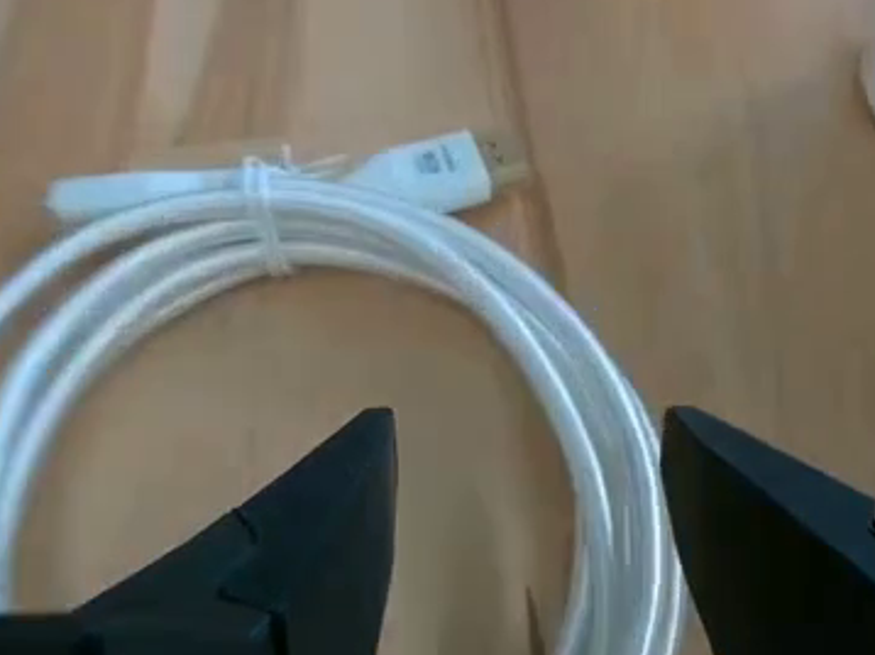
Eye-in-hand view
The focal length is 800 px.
<question>Estimate the straight-line distance from the gripper tips to the coil at pixel (350, 223). A rough figure will do. Reply in plain English.</question>
<answer>roughly 0.08 meters</answer>
